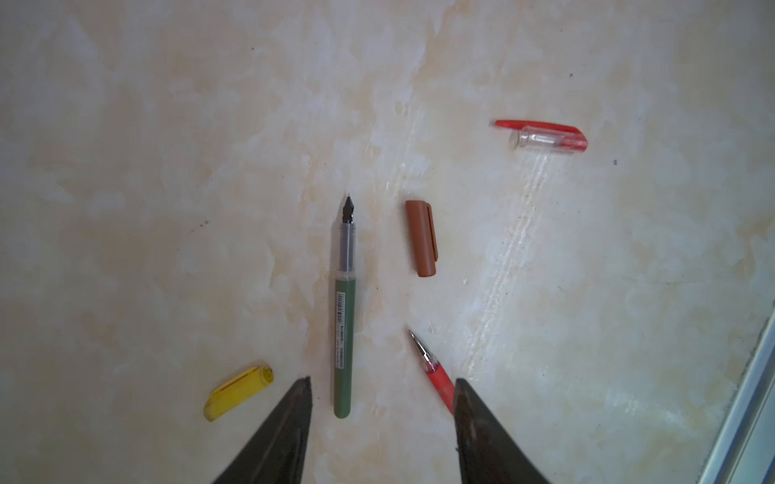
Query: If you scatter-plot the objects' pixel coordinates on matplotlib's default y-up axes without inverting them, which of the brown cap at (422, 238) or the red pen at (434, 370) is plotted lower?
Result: The brown cap.
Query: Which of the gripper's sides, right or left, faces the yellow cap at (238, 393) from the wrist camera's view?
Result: Left.
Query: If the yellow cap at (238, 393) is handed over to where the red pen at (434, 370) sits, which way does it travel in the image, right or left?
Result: Right.
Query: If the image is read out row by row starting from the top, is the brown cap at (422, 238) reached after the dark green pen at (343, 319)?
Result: No.
